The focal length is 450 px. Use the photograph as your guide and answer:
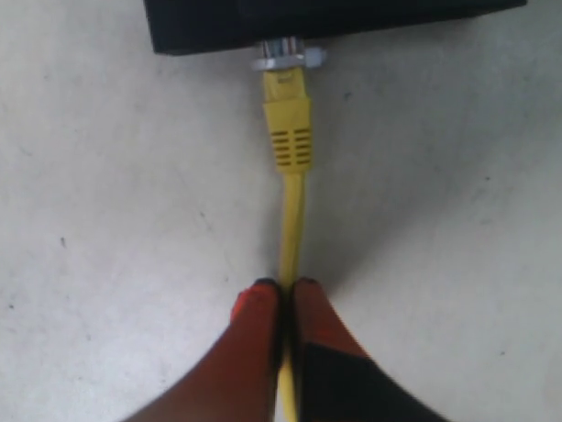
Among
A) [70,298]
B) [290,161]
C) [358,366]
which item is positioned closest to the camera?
[358,366]

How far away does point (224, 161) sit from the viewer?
0.123 meters

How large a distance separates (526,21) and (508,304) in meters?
0.079

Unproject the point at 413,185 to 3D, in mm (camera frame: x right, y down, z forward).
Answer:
(37, -7, 126)

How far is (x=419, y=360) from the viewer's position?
0.137 meters

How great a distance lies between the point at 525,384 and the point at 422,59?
0.336 ft

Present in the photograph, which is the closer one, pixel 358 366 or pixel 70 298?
pixel 358 366

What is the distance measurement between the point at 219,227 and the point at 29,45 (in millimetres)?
68

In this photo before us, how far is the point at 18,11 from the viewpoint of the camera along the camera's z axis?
114mm

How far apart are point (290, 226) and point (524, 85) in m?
0.074

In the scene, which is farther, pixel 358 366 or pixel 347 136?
pixel 347 136

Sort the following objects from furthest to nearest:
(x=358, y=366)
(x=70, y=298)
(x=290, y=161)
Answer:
(x=70, y=298)
(x=290, y=161)
(x=358, y=366)

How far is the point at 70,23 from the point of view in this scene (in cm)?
11.5

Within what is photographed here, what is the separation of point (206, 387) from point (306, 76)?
0.082 m

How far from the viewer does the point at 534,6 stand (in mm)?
117

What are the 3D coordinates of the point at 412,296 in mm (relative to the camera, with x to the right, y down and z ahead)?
(38, 25, 133)

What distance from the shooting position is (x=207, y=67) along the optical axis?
0.118m

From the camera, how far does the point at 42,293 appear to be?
13.0cm

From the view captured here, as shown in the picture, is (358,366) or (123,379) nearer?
(358,366)

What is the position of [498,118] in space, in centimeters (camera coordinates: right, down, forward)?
(5.9, -2.5, 12.3)

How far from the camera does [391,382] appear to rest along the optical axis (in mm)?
75

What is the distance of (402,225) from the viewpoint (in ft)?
0.421

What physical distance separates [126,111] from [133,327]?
6.1cm
